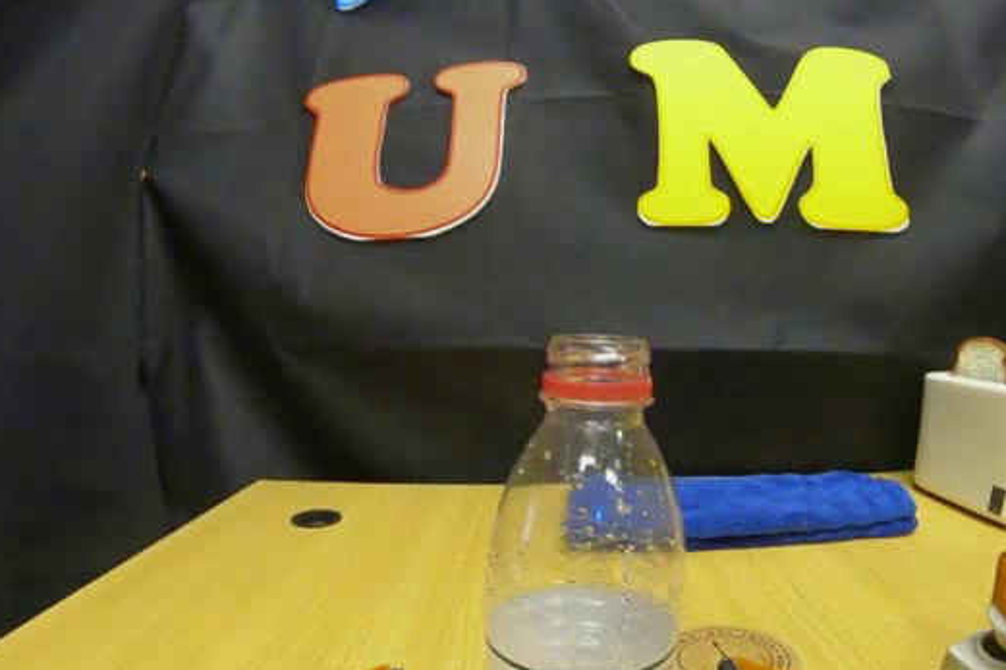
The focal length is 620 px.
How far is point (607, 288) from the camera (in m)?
0.681
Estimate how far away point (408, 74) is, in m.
0.666
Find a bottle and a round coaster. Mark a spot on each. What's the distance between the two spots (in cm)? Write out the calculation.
Bottle: pixel (587, 551), depth ≈ 14.6 cm
Round coaster: pixel (707, 642), depth ≈ 34.2 cm
Gap across the image ≈ 13.5 cm
Depth gap = 34.2 - 14.6 = 19.6 cm
Distance = sqrt(gap across the image^2 + depth gap^2) = sqrt(13.5^2 + 19.6^2) = 23.8 cm
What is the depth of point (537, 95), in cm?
66.0
